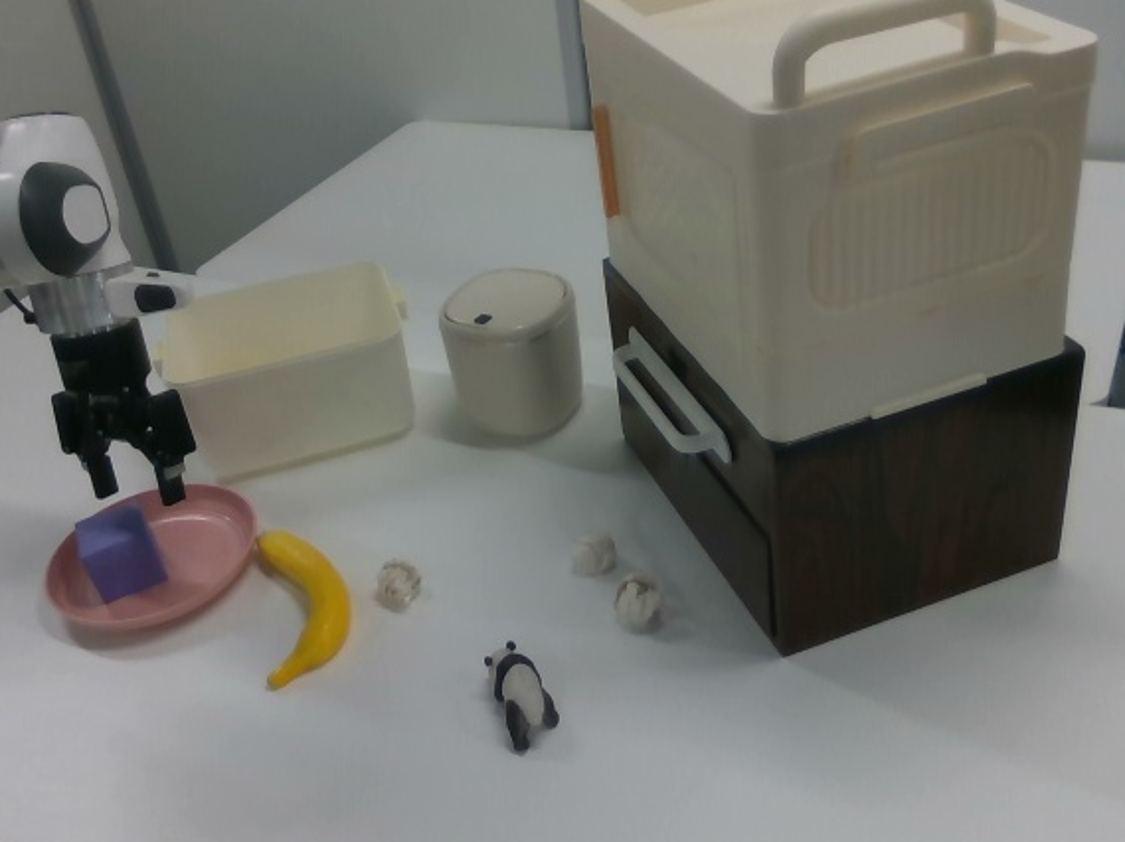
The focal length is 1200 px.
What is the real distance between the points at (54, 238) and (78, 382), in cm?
16.6
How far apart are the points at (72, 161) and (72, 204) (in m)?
0.066
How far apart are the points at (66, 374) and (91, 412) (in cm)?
4.4
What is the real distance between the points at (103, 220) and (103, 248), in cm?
4.5
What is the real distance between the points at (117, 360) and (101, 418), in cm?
7.0
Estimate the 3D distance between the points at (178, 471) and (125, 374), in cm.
9.8
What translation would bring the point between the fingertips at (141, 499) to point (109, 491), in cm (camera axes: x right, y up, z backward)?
-3.7, 0.6, -2.2
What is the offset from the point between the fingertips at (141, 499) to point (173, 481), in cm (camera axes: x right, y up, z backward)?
4.2, 1.9, 4.0
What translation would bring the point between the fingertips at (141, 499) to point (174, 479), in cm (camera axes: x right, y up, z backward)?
4.3, 2.1, 3.8
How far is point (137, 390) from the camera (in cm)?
105.6
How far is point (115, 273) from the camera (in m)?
1.027
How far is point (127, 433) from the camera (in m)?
1.059
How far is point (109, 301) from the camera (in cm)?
102.1
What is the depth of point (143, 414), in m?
1.071
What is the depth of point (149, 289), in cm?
103.4
